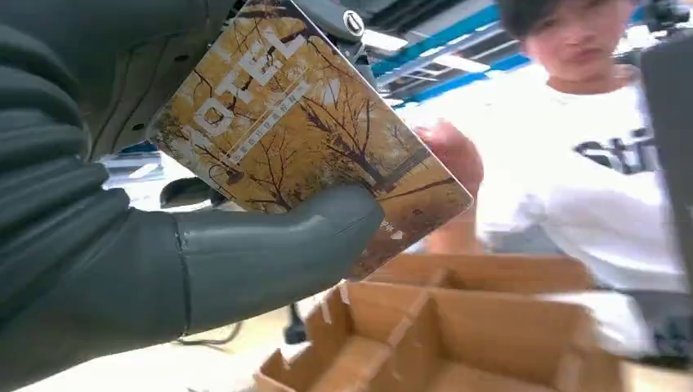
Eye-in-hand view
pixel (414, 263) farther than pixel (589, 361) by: 13 cm
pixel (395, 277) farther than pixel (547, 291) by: 10 cm
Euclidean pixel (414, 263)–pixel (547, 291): 10 cm
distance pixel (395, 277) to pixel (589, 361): 16 cm
